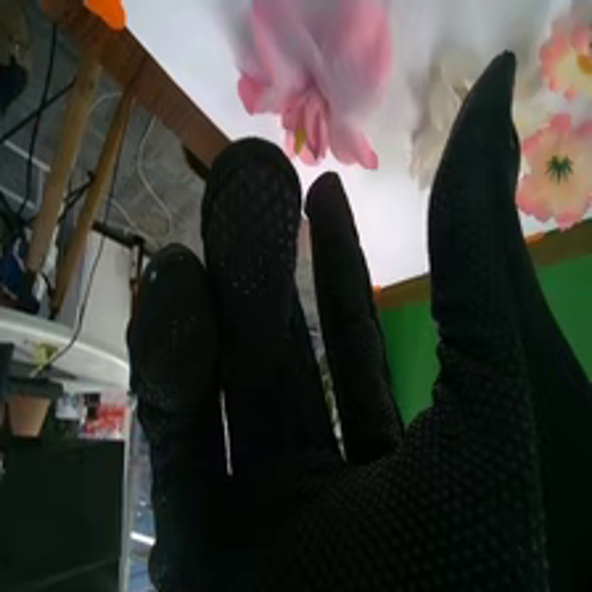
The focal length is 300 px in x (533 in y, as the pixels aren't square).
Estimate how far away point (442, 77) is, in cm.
16.3
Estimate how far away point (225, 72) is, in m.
0.164
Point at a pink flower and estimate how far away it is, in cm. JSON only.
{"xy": [321, 70], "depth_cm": 14.4}
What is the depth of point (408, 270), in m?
0.321
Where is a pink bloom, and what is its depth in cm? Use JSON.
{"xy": [566, 59], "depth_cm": 14.9}
